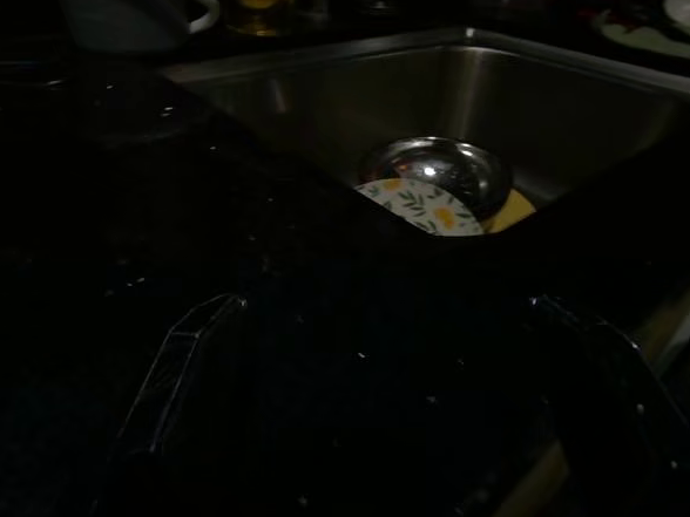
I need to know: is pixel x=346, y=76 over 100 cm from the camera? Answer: No.
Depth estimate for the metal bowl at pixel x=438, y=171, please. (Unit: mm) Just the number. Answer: 550
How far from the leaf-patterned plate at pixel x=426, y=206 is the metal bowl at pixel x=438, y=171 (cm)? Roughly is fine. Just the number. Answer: 10
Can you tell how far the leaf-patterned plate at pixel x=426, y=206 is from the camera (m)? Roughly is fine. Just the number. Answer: 0.47
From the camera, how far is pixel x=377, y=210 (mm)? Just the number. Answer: 219
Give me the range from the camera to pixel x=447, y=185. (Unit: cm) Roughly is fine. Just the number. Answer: 54
